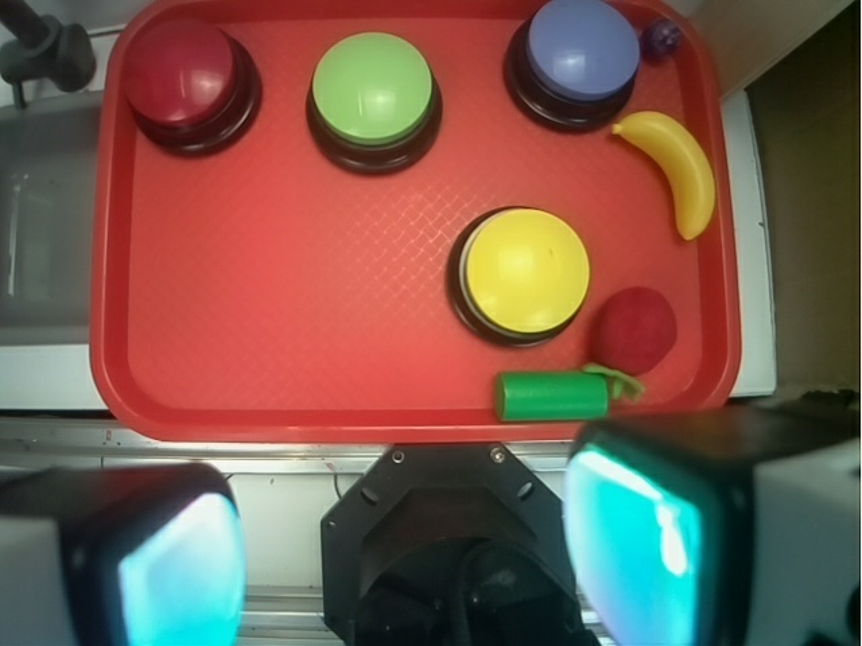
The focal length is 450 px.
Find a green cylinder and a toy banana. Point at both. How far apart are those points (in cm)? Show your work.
Green cylinder: pixel (552, 393), depth ≈ 25.3 cm
Toy banana: pixel (680, 168), depth ≈ 27.3 cm
Difference across the image ≈ 16.7 cm
Depth difference = 27.3 - 25.3 = 2.0 cm
Distance = √(difference across the image² + depth difference²) = √(16.7² + 2.0²) = 16.8 cm
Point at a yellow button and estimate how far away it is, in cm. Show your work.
Location: (524, 265)
Edges: (468, 242), (582, 299)
Span in the image = √((582 - 468)² + (299 - 242)²) = 127 px
Real span ≈ 7.2 cm
Distance = focal length · real span / span in the image = 450 · 7.2 / 127 = 25.5 cm
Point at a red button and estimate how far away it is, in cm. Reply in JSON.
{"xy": [183, 69], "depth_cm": 25.5}
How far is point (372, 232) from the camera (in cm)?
28.4
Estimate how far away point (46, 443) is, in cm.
27.1
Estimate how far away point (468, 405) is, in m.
0.280
